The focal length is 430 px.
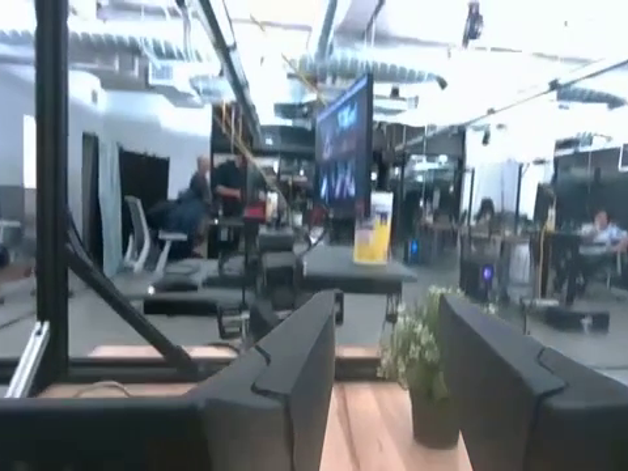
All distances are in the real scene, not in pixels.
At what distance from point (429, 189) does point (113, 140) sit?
3.482 meters

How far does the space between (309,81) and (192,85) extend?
1.248 m

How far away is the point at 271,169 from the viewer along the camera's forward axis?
4.680 metres

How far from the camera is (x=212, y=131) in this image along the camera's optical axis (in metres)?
4.708

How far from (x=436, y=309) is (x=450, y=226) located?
4411 mm

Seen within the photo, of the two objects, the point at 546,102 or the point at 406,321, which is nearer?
the point at 406,321

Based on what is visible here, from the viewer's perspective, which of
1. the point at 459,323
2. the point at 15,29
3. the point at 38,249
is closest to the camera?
the point at 459,323

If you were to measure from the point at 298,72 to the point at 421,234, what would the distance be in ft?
7.434

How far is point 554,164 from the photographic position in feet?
14.133

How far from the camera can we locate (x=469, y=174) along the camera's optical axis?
4671mm

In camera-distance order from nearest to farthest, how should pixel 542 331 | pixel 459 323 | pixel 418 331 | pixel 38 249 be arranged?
pixel 459 323 < pixel 418 331 < pixel 38 249 < pixel 542 331

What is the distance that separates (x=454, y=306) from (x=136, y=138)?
5079 millimetres

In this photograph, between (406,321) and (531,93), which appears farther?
(531,93)

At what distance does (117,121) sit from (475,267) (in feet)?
13.654

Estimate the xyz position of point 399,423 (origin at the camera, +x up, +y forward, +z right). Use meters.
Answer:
(-0.291, 0.643, 0.134)

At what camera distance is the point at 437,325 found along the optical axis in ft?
1.744

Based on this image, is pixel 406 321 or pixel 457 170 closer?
pixel 406 321

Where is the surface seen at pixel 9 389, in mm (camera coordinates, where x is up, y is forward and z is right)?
(-234, 681, -460)

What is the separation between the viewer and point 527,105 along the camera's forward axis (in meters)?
4.409

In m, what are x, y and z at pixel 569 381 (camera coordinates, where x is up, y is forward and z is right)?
(-0.022, 0.059, 0.038)

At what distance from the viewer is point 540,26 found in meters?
3.964

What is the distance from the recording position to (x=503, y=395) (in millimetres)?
69

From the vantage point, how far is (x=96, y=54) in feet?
14.838
